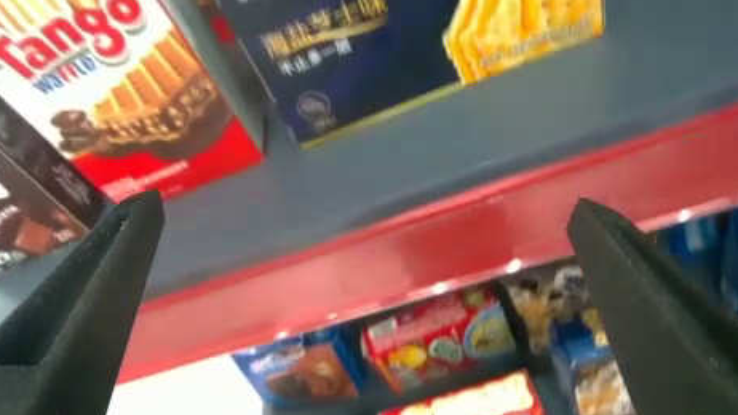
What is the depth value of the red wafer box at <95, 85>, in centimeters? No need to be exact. approximately 24 cm
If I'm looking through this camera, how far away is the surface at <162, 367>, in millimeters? approximately 264 mm
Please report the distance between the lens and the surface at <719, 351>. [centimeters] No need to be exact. approximately 8 cm
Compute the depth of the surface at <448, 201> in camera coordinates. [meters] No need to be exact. approximately 0.23 m
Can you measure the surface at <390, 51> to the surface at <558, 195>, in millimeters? approximately 100 mm
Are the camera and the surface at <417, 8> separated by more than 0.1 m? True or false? true
